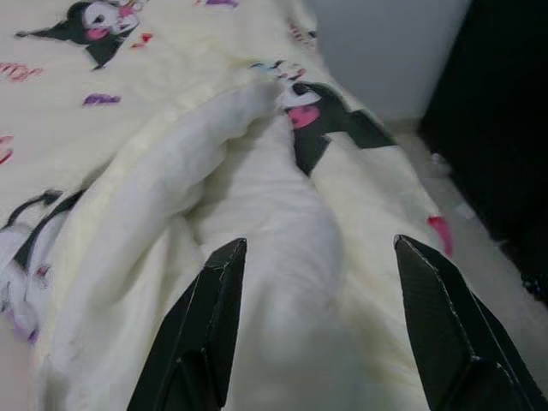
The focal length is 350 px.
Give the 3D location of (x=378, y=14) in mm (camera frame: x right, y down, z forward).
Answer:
(233, -451, 805)

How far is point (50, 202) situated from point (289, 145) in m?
0.219

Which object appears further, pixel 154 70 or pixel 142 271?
pixel 154 70

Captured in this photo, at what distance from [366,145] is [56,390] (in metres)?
0.352

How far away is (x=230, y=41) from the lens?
21.96 inches

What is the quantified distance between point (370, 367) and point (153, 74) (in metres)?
0.494

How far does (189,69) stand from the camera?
533 mm

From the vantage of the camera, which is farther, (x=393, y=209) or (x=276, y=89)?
(x=276, y=89)

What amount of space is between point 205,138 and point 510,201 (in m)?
0.821

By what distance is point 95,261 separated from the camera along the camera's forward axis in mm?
194

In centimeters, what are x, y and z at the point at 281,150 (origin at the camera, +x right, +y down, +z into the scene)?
(0.3, -5.5, 33.6)

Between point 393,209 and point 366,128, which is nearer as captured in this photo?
point 393,209

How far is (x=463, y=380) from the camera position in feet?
0.227

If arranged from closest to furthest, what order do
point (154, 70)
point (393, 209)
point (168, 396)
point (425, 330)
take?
1. point (168, 396)
2. point (425, 330)
3. point (393, 209)
4. point (154, 70)

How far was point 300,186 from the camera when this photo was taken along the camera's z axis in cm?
29.9

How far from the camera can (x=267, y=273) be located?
189 mm

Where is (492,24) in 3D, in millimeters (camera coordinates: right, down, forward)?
(480, -411, 774)

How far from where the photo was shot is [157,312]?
20.0 cm

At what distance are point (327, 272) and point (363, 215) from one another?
0.099 m

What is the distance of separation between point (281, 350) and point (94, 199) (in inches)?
5.69

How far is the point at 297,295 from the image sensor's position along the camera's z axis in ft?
0.581

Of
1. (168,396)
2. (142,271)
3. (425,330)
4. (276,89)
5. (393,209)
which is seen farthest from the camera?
(276,89)

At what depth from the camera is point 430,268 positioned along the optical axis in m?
0.089
